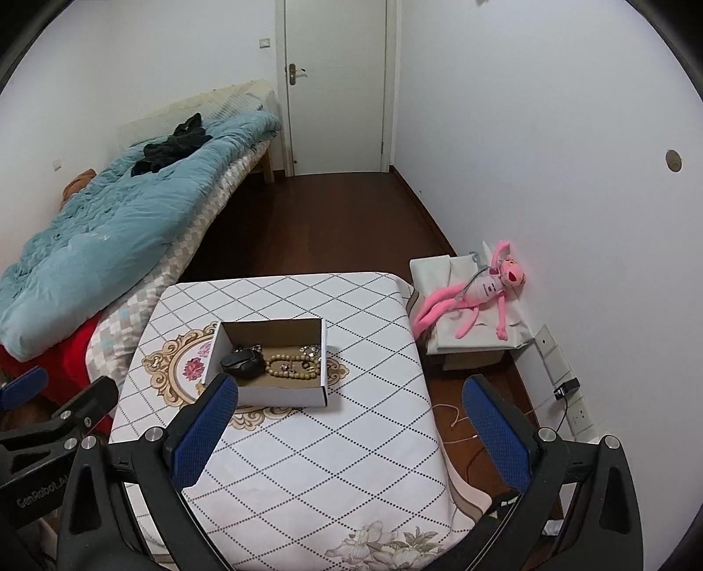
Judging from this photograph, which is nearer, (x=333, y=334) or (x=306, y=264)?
(x=333, y=334)

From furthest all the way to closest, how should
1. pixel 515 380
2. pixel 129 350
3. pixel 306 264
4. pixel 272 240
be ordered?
1. pixel 272 240
2. pixel 306 264
3. pixel 515 380
4. pixel 129 350

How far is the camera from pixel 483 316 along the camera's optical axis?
841 millimetres

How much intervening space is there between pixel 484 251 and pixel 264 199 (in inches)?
63.92

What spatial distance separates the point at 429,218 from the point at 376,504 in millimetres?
1549

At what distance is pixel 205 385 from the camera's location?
1.092ft

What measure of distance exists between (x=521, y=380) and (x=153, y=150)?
2143 millimetres

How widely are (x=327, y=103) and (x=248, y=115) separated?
2.235 ft

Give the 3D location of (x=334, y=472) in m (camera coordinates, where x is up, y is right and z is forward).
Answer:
(-0.238, -0.020, 0.316)

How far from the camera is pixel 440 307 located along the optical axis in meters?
0.837

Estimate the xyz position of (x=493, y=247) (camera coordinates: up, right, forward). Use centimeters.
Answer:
(19.6, 55.0, 91.9)

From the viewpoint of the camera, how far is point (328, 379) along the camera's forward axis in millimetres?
422

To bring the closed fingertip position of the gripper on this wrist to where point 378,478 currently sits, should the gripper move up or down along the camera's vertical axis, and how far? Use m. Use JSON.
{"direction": "down", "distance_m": 0.209}

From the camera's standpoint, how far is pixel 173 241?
27.46 inches

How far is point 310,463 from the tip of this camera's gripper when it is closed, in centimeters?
28.0

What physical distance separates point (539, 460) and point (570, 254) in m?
0.731

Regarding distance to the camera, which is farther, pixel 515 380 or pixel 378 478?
pixel 515 380

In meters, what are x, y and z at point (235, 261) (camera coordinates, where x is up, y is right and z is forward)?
(0.201, -0.614, 1.364)

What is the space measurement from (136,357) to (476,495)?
26.69 inches

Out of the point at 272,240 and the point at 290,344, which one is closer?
the point at 290,344

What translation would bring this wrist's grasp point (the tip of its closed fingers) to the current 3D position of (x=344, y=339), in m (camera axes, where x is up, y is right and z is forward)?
(-0.037, -0.010, 0.348)

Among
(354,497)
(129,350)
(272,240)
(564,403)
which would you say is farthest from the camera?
(272,240)

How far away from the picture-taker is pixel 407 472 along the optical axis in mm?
312

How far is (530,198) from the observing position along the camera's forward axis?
0.655 meters

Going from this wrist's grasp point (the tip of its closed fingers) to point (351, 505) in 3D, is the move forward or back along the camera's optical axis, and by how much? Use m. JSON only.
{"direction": "forward", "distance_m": 0.153}

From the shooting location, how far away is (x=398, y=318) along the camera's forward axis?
20.12 inches

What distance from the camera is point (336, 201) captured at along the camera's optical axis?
1.843m
